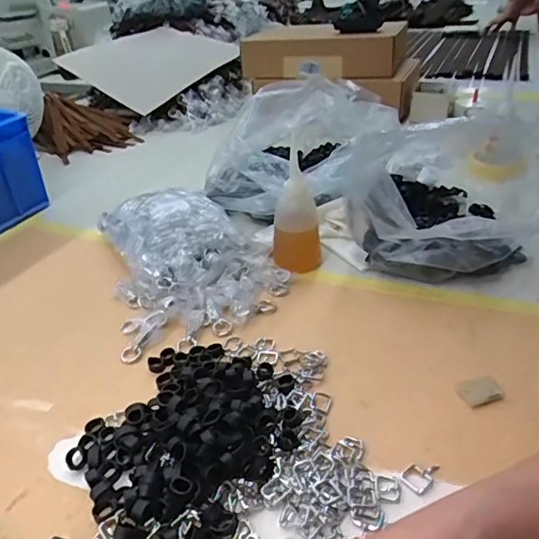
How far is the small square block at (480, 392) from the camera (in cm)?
46.7
